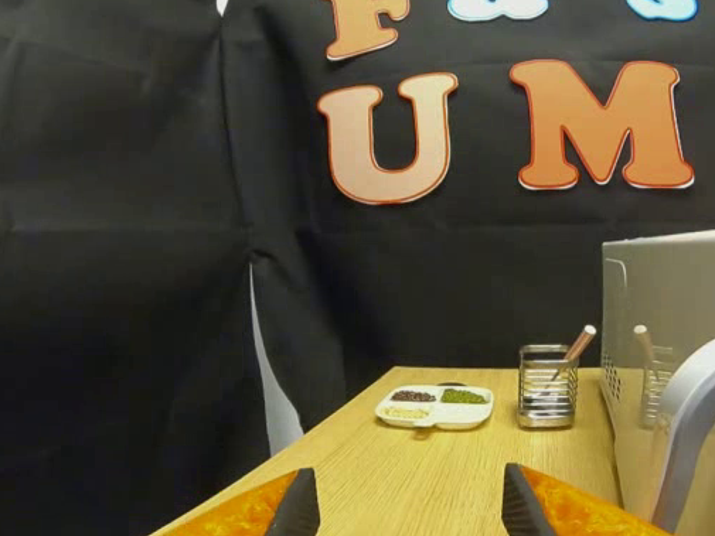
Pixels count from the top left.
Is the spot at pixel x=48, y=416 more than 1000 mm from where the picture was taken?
no
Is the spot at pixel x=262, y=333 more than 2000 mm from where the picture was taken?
no
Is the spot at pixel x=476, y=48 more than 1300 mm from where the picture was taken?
no
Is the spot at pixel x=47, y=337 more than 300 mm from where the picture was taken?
yes
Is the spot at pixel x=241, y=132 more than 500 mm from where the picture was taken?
yes
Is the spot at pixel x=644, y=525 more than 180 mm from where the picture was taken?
no
